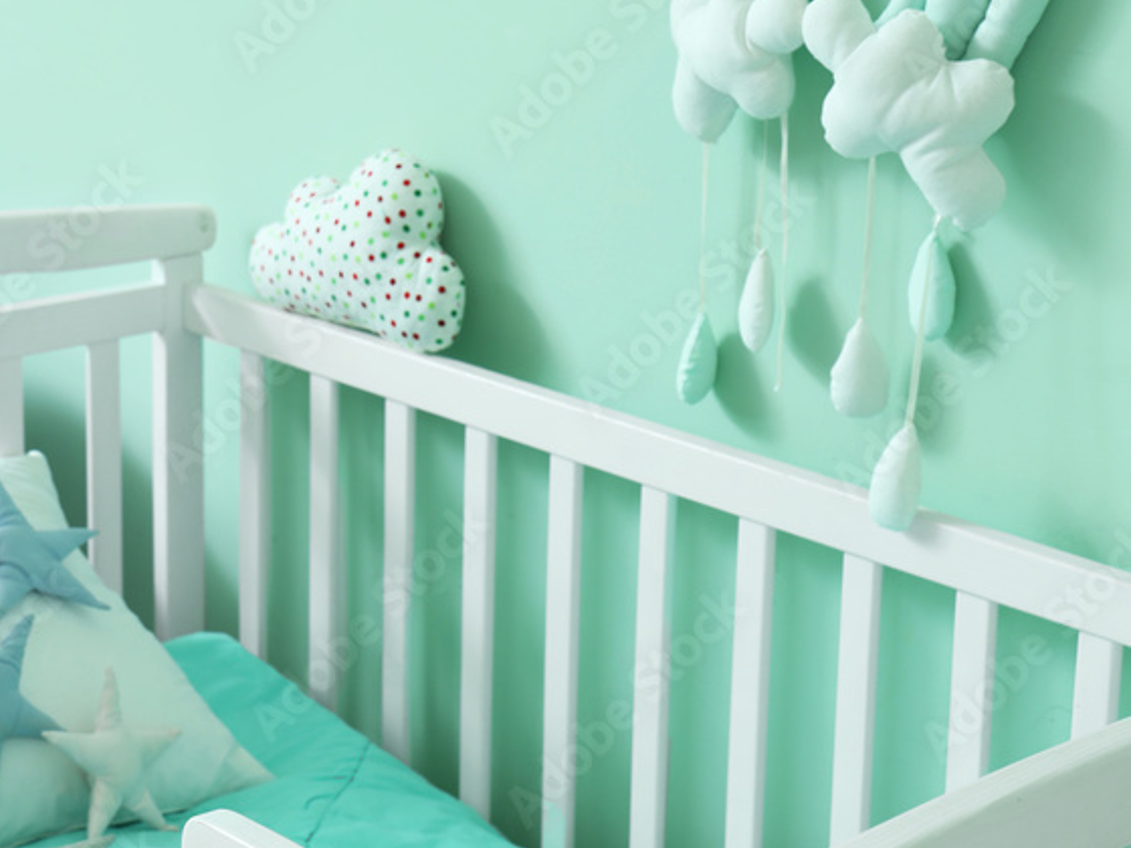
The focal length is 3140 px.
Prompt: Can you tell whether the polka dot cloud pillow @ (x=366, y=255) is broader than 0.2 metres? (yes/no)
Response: no

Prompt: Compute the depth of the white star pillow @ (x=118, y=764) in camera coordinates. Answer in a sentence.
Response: The white star pillow @ (x=118, y=764) is at a depth of 2.5 metres.

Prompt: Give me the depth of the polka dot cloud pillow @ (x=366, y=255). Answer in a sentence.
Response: From the lens, the polka dot cloud pillow @ (x=366, y=255) is about 2.6 metres away.

